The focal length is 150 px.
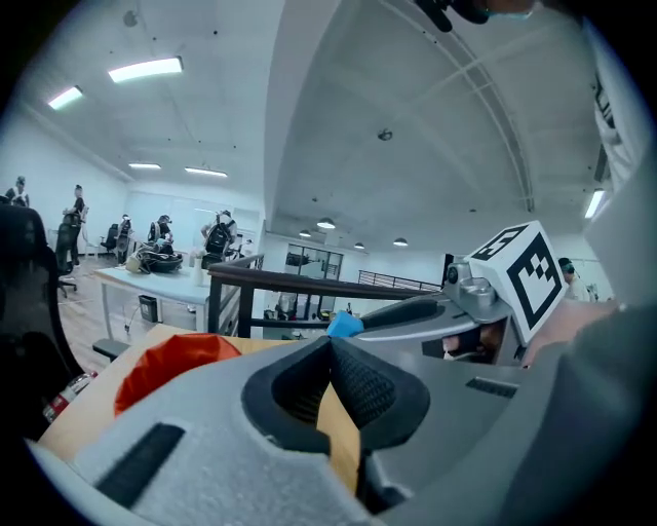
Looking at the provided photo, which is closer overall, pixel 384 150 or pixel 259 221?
pixel 384 150

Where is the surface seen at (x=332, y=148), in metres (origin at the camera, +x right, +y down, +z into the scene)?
(0.088, -2.309, 2.800)

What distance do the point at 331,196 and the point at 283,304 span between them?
5.732 m

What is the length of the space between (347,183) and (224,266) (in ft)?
13.371

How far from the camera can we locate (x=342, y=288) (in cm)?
81.1

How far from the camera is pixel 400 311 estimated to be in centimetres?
16.6

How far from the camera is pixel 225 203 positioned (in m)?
4.290

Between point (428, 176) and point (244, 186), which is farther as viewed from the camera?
point (244, 186)

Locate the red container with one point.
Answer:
(169, 369)

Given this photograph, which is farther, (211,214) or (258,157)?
(211,214)

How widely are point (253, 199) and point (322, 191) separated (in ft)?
7.502

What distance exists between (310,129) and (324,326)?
322.0 cm

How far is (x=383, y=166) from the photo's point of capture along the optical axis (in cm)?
304.1

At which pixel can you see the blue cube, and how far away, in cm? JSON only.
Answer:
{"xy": [344, 325], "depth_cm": 13.9}

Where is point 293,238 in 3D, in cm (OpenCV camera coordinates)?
(-166.0, -100.8, 724.7)

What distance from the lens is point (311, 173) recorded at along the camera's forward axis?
3745 mm

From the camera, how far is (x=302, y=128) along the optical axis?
7.771 feet

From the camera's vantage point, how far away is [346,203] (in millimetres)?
5086

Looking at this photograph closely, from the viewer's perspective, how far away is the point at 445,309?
0.119 meters
